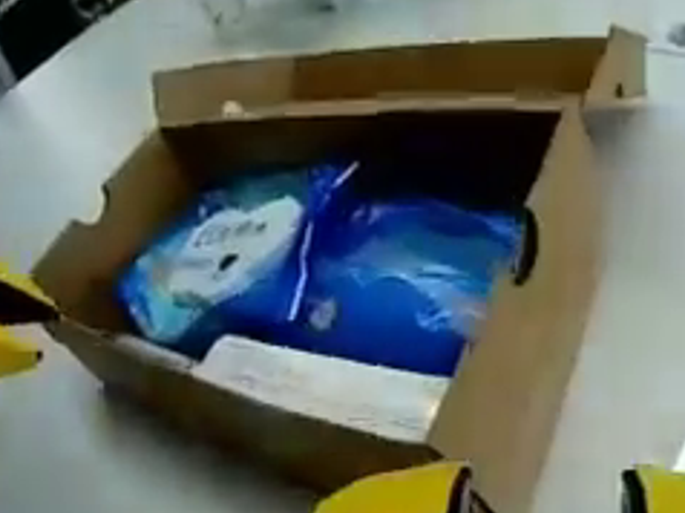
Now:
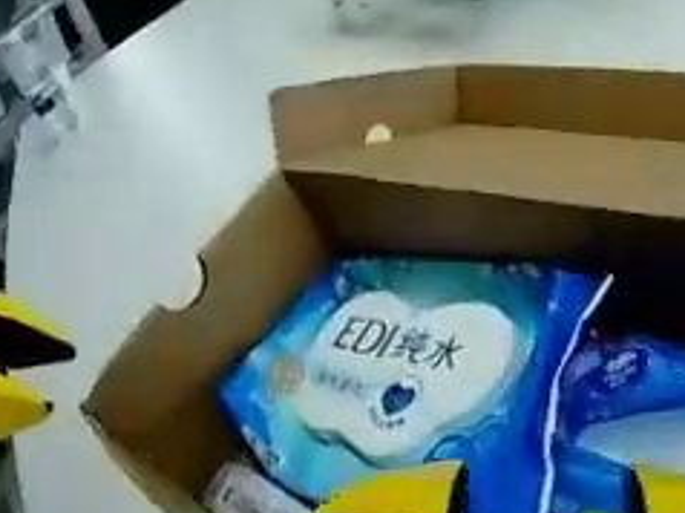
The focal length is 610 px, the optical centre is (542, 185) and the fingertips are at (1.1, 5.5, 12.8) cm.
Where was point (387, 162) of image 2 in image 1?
[230, 116]
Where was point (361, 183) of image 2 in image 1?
[211, 127]
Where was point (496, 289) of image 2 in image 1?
[292, 186]
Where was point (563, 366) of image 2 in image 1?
[320, 216]
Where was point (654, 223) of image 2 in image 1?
[377, 119]
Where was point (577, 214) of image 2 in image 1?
[337, 123]
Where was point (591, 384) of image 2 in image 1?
[342, 227]
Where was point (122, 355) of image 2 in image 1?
[47, 257]
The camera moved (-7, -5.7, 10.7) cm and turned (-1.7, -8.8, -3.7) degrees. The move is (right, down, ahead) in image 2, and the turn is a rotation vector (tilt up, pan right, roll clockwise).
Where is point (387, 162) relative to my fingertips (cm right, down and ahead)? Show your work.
Match in image 1: (230, 116)
Lens distortion: too large to triangulate
Depth ~ 27.6 cm
Right of the camera ~ -7.2 cm
Down from the camera ~ -1.1 cm
From the fingertips = (right, down, depth) - fingertips = (-7.2, -1.1, 27.6) - (1.1, 5.5, 12.8) = (-8.3, -6.6, 14.8) cm
Between the fingers? no
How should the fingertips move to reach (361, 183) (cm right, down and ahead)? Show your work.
Match in image 1: (211, 127)
Lens distortion: too large to triangulate
Depth ~ 25.6 cm
Right of the camera ~ -7.8 cm
Down from the camera ~ -0.1 cm
From the fingertips = (right, down, depth) - fingertips = (-7.8, -0.1, 25.6) - (1.1, 5.5, 12.8) = (-8.9, -5.6, 12.8) cm
Between the fingers? no
